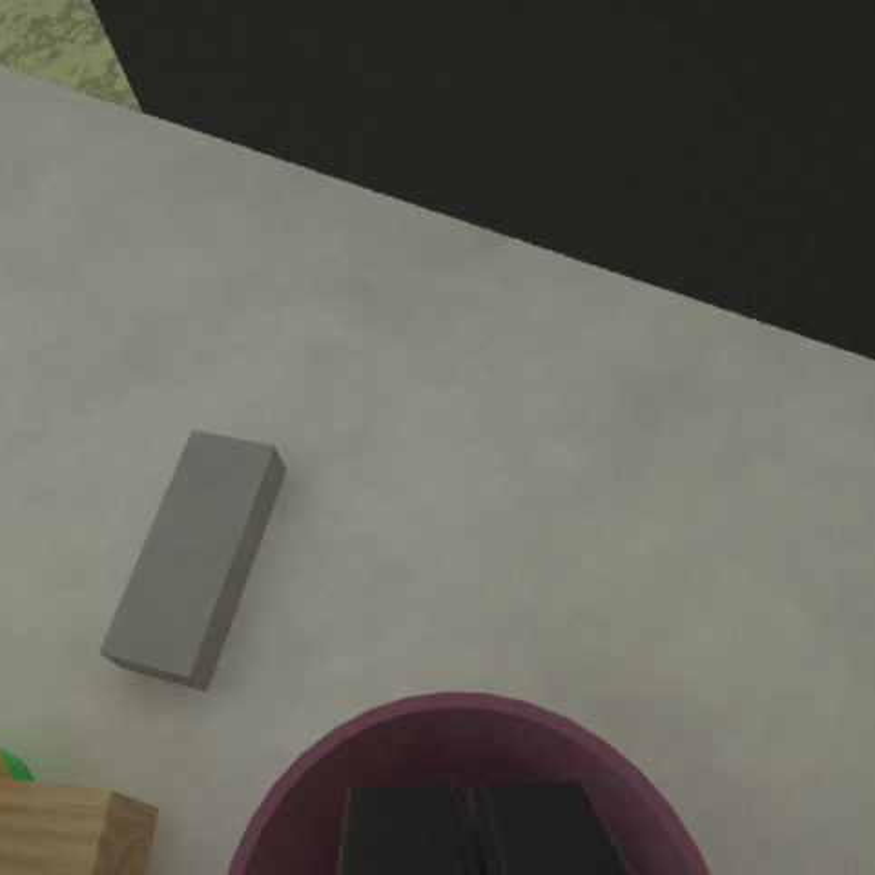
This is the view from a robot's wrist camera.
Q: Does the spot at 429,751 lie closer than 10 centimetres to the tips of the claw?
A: No
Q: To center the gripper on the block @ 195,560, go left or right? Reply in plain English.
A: Relative to my fingers, the block @ 195,560 is on my left.
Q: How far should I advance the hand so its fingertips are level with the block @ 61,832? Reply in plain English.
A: Ignoring sideways offset, the block @ 61,832 is ahead of the fingertips along the approach axis by 12.1 centimetres.
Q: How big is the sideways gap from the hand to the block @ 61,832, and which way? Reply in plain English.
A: The TCP must translate sideways to align with the block @ 61,832, by 8.1 centimetres left.
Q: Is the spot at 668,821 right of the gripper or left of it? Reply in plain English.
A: To center on the spot at 668,821, the arm must translate right.
